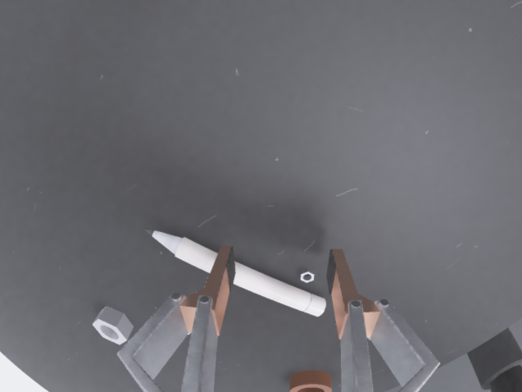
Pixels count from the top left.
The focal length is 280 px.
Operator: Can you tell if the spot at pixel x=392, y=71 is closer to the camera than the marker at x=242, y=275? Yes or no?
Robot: Yes
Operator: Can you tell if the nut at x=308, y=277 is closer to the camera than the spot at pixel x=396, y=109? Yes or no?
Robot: No
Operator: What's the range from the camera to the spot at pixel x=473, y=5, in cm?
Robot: 11 cm
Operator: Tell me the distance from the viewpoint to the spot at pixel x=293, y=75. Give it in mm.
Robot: 146 mm
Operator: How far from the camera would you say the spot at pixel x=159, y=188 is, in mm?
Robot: 187 mm
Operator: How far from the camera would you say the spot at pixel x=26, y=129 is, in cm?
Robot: 18 cm
